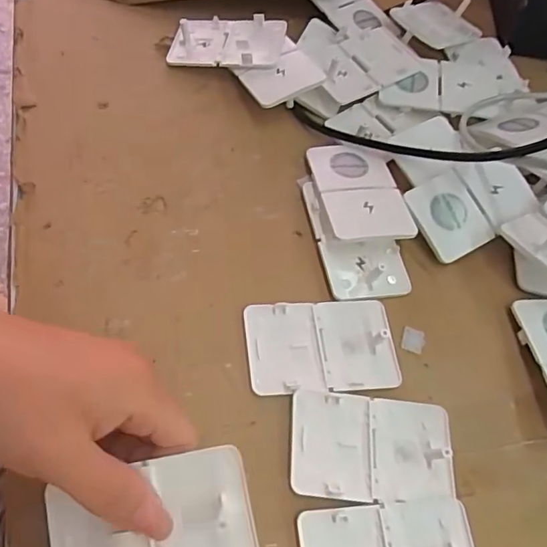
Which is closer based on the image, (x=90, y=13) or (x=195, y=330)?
(x=195, y=330)

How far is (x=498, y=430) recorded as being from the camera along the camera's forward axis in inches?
12.46

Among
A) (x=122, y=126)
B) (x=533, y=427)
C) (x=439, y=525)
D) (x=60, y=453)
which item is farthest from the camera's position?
(x=122, y=126)

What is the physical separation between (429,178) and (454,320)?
94mm

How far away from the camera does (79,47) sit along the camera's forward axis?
39.0 cm

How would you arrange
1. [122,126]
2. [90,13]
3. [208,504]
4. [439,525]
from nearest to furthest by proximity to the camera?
[208,504] → [439,525] → [122,126] → [90,13]

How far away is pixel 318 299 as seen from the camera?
32.4cm

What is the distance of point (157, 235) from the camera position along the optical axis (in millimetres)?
326

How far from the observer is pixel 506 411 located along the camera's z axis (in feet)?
1.059

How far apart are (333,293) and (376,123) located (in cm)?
15.4

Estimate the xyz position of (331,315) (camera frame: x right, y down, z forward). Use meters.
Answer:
(0.033, 0.024, 0.321)

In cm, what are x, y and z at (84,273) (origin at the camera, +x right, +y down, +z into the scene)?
(-11.4, 0.0, 30.5)

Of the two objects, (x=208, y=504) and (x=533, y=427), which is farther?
(x=533, y=427)

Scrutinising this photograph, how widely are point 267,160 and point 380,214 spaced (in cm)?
8.8

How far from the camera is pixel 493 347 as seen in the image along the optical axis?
340mm

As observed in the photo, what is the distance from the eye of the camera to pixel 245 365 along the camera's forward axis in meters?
0.300

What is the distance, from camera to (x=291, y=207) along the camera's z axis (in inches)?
13.98

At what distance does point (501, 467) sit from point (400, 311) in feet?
0.319

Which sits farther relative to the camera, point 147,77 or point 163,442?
point 147,77

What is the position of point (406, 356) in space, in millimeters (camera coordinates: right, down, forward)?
(77, 48, 325)

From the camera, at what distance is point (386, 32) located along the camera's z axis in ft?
1.417

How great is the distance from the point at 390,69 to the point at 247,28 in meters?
0.116

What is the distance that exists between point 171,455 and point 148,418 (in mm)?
22
